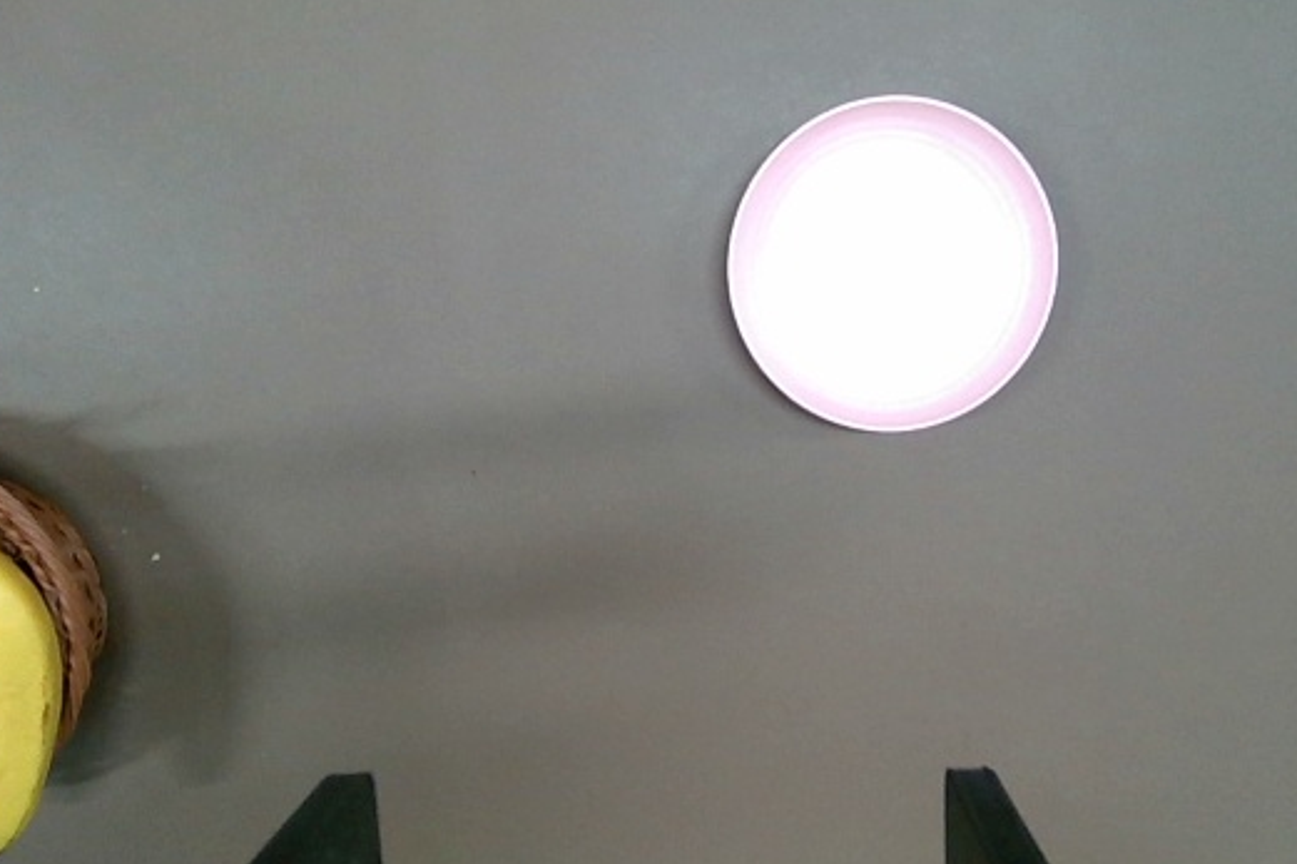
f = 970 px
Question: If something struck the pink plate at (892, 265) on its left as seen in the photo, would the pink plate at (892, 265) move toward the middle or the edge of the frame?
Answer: the edge

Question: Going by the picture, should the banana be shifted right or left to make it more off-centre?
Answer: left

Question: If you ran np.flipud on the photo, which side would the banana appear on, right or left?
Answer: left

